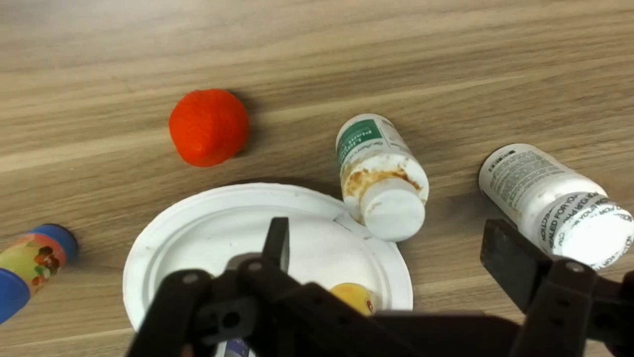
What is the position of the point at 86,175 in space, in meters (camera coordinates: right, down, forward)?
(-0.161, -0.004, 0.252)

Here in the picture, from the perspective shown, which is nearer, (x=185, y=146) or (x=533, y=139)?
(x=185, y=146)

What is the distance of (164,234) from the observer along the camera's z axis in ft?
0.811

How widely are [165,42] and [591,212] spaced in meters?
0.246

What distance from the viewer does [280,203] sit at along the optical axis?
23.8cm

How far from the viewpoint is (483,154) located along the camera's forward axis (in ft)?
0.819

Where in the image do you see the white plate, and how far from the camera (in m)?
[237, 223], 0.265 m

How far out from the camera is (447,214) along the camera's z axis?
0.882 ft

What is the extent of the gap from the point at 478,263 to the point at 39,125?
12.92 inches

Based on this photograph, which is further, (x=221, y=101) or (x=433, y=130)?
(x=433, y=130)

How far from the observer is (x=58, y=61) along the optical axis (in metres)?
0.221

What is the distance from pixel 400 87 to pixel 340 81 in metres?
0.039

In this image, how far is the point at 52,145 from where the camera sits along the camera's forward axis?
243 mm

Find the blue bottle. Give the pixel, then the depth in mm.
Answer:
(39,260), 240 mm

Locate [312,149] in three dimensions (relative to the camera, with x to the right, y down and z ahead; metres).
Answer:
(-0.004, -0.021, 0.246)

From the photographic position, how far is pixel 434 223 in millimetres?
272

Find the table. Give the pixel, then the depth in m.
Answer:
[297,64], 0.224 m

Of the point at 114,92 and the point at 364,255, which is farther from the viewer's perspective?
the point at 364,255

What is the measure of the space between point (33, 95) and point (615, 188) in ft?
1.308

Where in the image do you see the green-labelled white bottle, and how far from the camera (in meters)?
(384, 173), 0.164 meters

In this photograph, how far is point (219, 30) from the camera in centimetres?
21.5

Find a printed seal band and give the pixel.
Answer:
(560,215)
